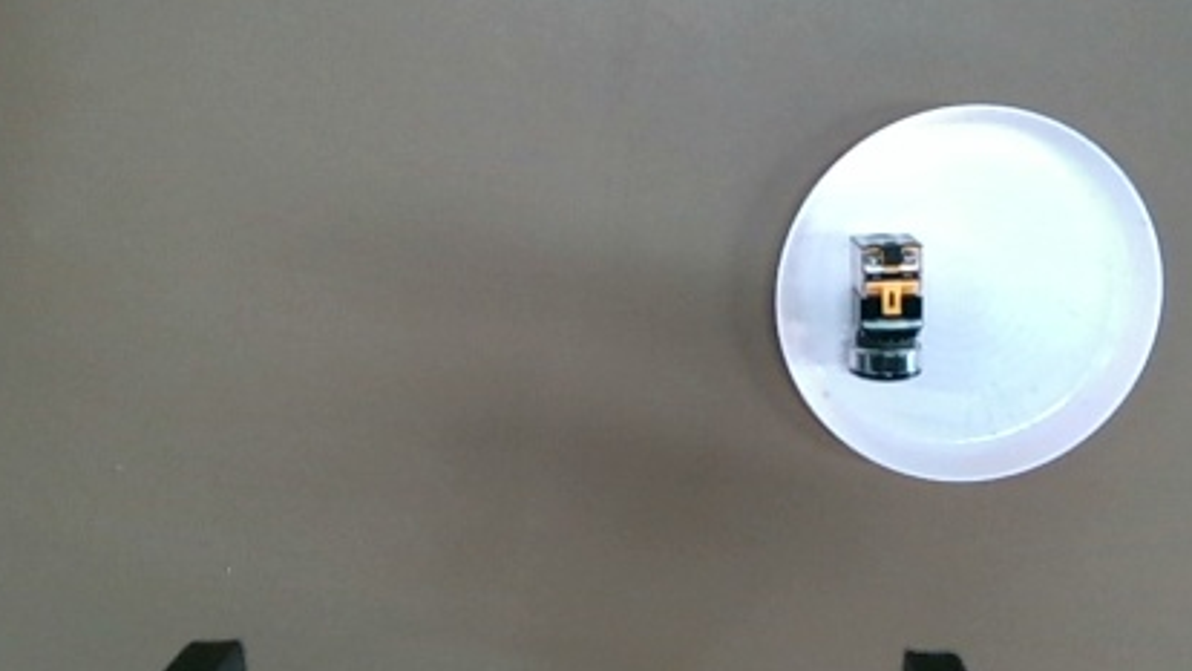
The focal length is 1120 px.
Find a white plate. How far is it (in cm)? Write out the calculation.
Pixel: (1043, 260)
Edge pixels: (775, 293), (1161, 293)
Span in pixels = 1161 − 775 = 386 px
True span ≈ 18.8 cm
Distance = focal length × true span ÷ span in pixels = 1120 × 18.8 ÷ 386 = 54.5 cm
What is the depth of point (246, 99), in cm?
54.6
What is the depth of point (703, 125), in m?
0.543
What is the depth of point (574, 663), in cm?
59.7
